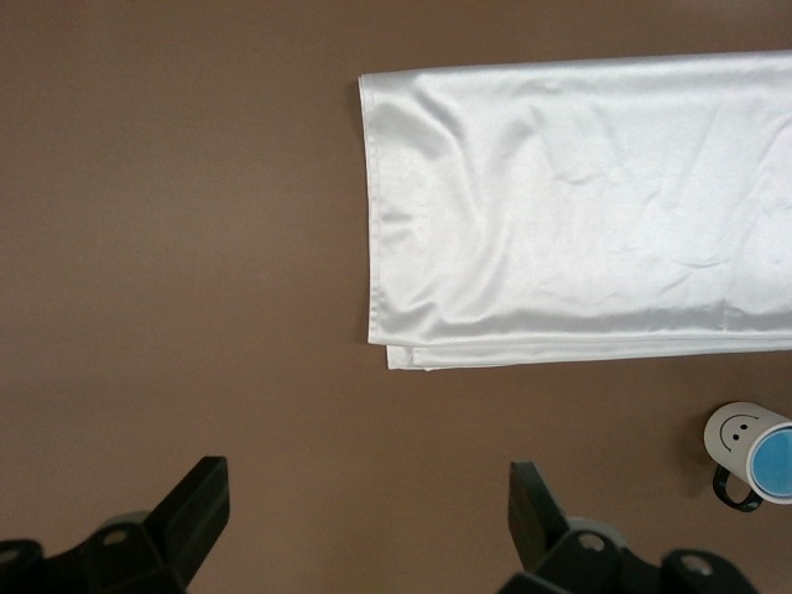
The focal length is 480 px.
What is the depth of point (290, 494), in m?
0.616
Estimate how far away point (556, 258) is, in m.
0.577
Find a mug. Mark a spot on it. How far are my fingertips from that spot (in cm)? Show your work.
Where the fingertips would meet: pixel (369, 483), depth ≈ 16.4 cm
Mug: pixel (746, 436), depth ≈ 53.5 cm
Forward = object depth - fingertip depth = 53.5 - 16.4 = 37.1 cm
Right of the fingertips ≈ 40.1 cm
Down from the fingertips ≈ 8.9 cm
Straight-line distance = √(forward² + right² + down²) = √(37.1² + 40.1² + 8.9²) = 55.4 cm
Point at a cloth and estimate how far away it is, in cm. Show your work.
Position in the image: (587, 209)
Opposite edges: (573, 62), (588, 359)
Size in the image = √((588 - 573)² + (359 - 62)²) = 297 px
True size ≈ 35.0 cm
Distance = focal length · true size / size in the image = 480 · 35.0 / 297 = 56.6 cm
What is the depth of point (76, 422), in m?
0.605
